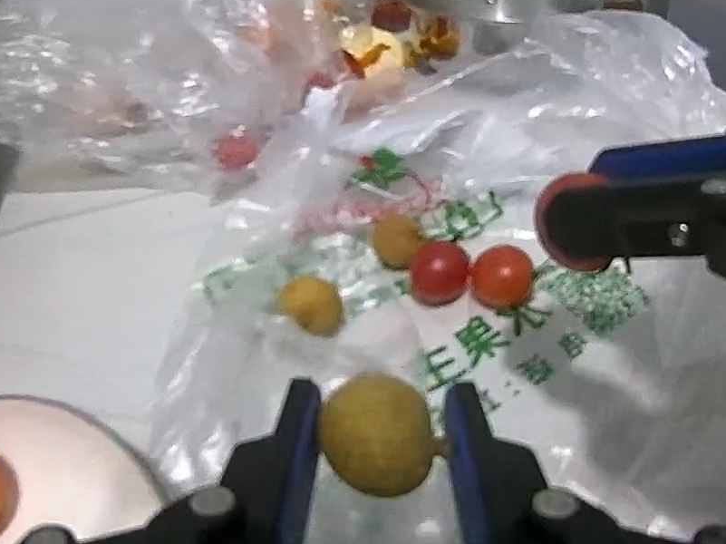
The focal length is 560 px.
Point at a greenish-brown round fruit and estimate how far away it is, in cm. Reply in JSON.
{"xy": [379, 442], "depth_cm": 10.8}
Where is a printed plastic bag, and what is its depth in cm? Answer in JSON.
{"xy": [142, 32], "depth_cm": 28.7}
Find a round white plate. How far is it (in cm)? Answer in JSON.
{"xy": [76, 474], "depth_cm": 17.2}
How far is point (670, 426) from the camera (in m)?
0.190
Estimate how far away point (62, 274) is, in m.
0.286
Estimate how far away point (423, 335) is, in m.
0.240
